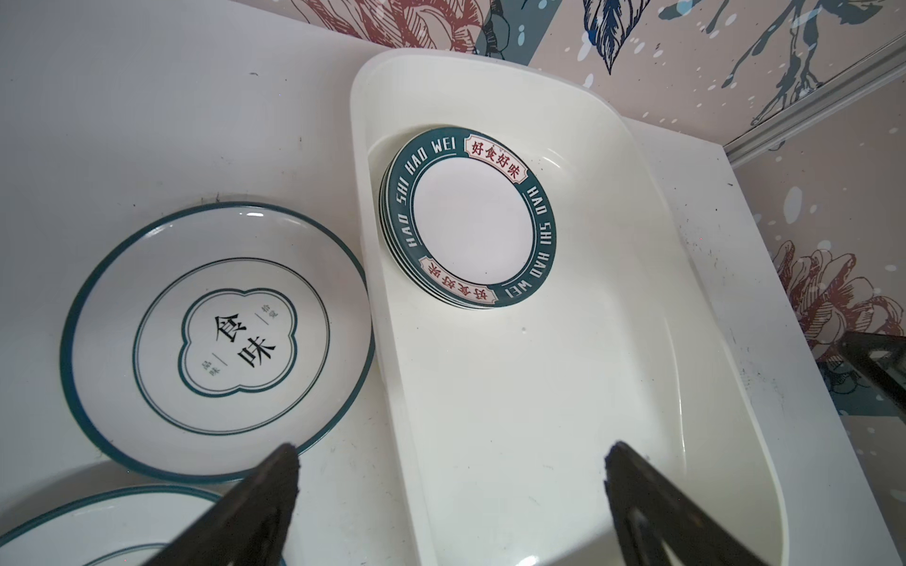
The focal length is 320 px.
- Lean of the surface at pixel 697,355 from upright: 10°
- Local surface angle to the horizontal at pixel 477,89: 77°
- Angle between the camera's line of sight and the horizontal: 60°
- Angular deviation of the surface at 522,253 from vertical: 77°
